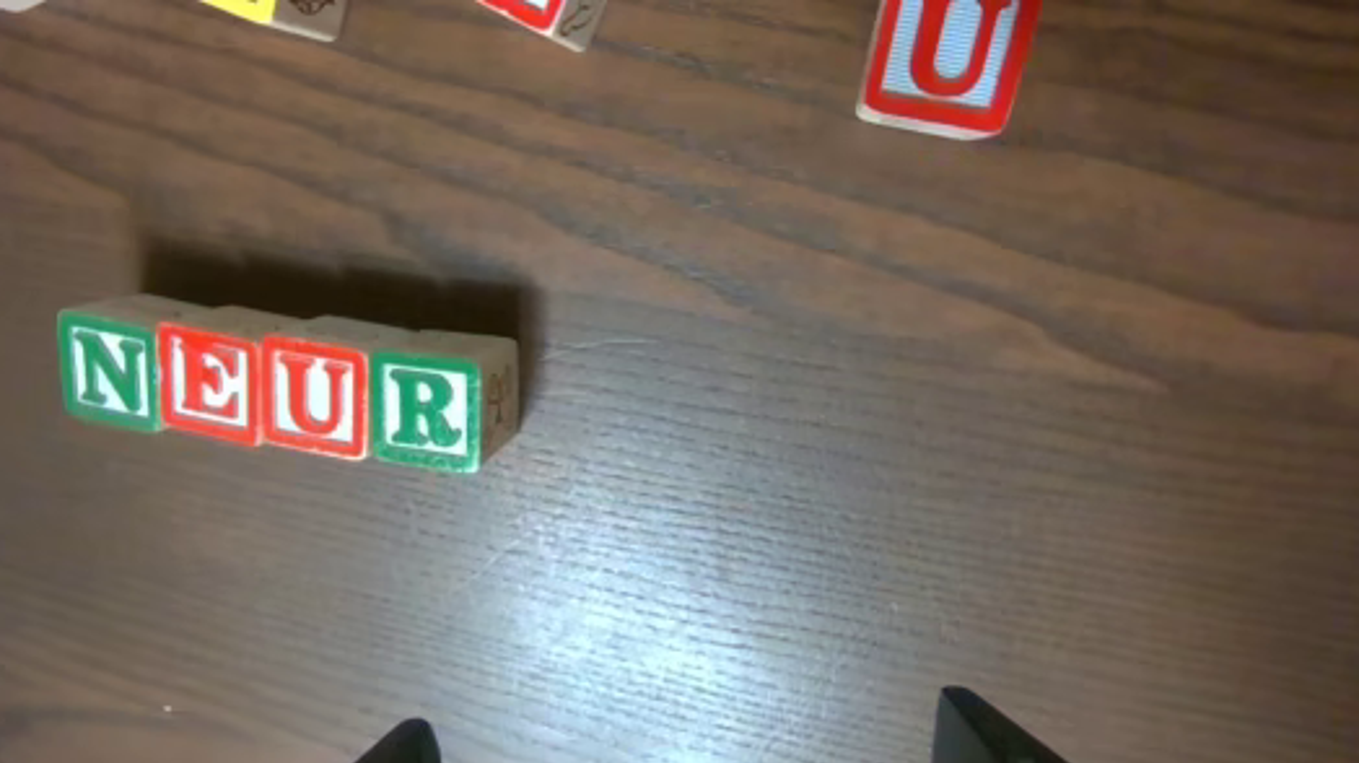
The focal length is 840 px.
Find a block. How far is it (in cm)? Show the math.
Location: (947, 42)
Endpoints: (872, 45), (1019, 74)
Size in the image = sqrt((1019 - 872)**2 + (74 - 45)**2) = 150 px
True size ~ 3.0 cm
Distance = focal length * true size / size in the image = 840 * 3.0 / 150 = 16.8 cm
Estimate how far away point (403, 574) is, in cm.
26.9
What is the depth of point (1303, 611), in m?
0.223
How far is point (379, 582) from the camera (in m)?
0.271
